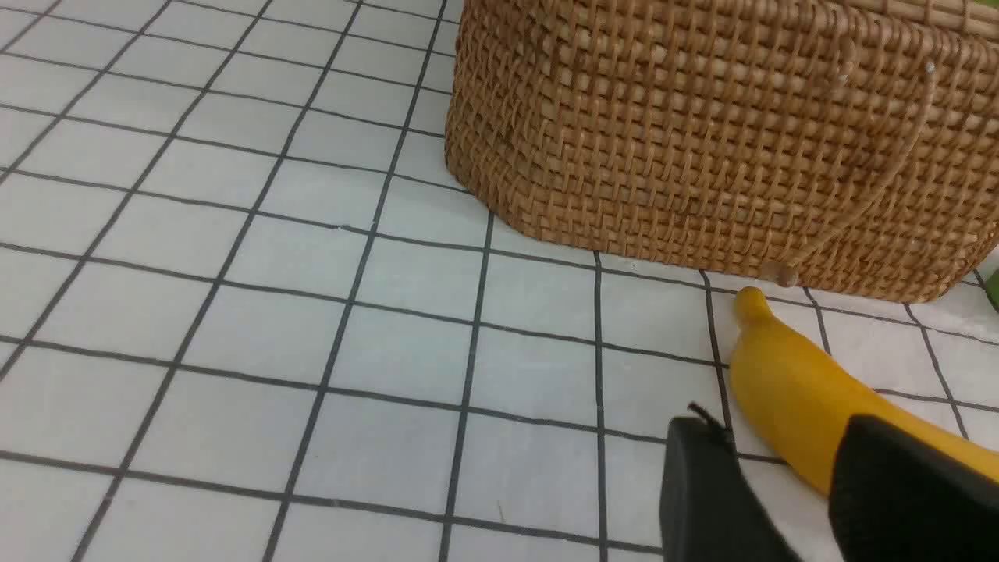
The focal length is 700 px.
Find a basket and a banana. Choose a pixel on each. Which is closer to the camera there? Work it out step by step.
Basket: pixel (744, 137), depth ≈ 26.0 cm
Banana: pixel (799, 396), depth ≈ 23.3 cm
Depths: 23.3 < 26.0
Closer to the camera: banana
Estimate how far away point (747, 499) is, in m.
0.091
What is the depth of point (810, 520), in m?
0.231
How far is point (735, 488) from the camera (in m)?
0.093
